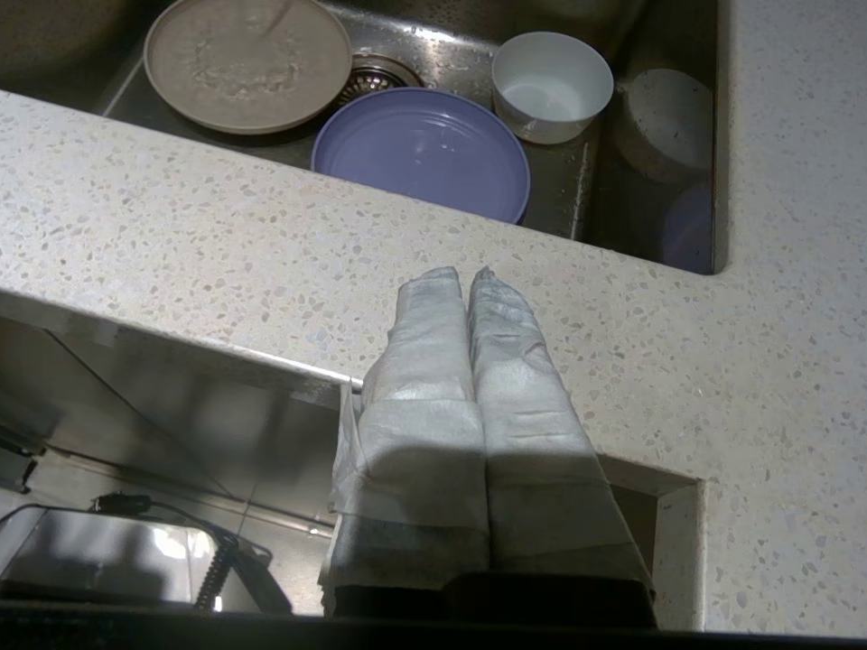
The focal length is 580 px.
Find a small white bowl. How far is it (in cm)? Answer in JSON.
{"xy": [554, 85], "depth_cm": 57.7}
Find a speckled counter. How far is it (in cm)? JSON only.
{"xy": [97, 226], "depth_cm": 25.3}
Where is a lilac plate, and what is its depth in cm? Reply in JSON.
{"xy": [422, 151], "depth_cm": 54.9}
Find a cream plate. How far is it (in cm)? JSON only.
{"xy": [247, 62], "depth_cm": 57.1}
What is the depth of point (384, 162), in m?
0.541
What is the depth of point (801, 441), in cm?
24.1
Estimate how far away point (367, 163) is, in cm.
53.9
